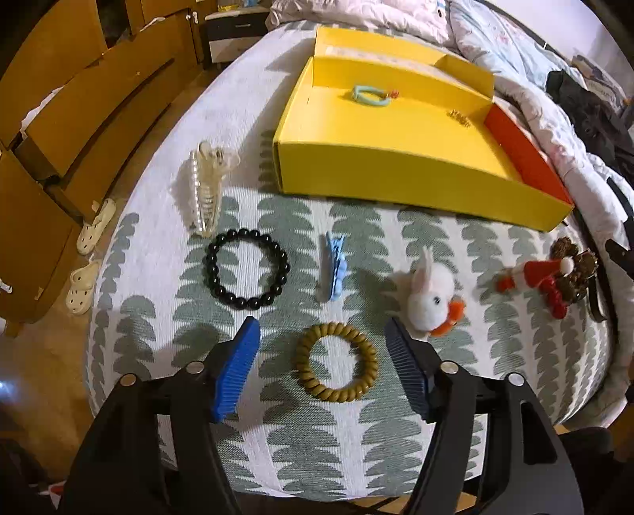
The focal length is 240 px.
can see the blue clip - yes
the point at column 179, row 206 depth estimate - 20.3 centimeters
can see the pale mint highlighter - no
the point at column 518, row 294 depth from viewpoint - 18.4 centimeters
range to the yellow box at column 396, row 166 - 17.1 centimeters
